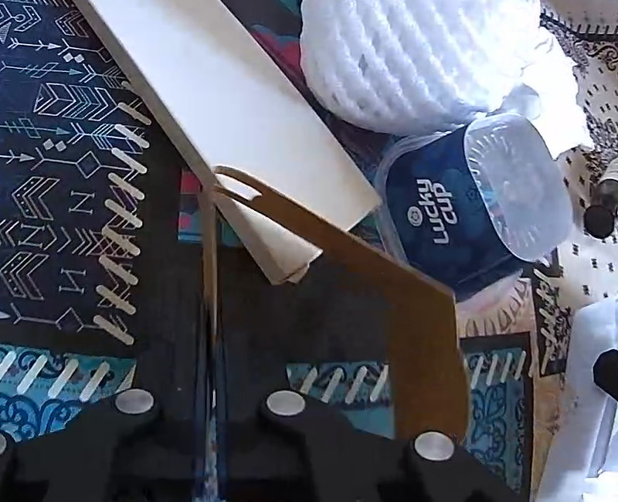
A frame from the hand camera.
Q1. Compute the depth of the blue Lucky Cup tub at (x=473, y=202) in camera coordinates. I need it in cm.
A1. 15 cm, roughly.

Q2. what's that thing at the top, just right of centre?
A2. white netted, foam-like item

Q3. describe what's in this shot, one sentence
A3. A black gripper with a thin brown piece at its jaws is above a patterned patchwork cloth holding a long off-white object, a blue-labelled plastic tub and a white netted item.

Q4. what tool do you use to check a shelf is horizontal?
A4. a spirit level

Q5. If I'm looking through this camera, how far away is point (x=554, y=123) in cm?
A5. 22 cm or so.

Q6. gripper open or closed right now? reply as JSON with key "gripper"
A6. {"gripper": "closed"}

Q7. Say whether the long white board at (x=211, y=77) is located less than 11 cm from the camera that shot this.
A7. No

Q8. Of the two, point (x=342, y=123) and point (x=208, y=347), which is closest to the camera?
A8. That would be point (x=208, y=347).

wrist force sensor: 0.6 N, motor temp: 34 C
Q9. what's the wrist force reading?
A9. The wrist force sensor reads 0.6 N.

